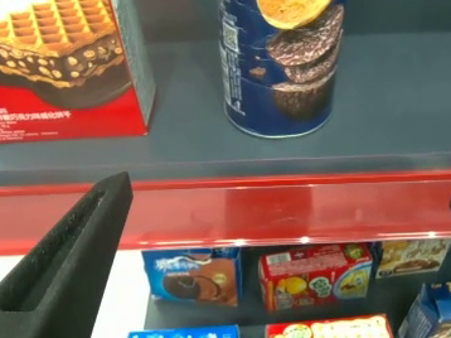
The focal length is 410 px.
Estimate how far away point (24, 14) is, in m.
0.19
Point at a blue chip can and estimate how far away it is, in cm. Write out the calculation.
Location: (279, 52)
Edge pixels: (222, 60), (336, 60)
Size in pixels = 336 - 222 = 114 px
True size ≈ 5.8 cm
Depth = focal length * true size / size in pixels = 410 * 5.8 / 114 = 20.9 cm
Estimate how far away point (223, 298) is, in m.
0.58
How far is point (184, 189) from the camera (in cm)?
21.6
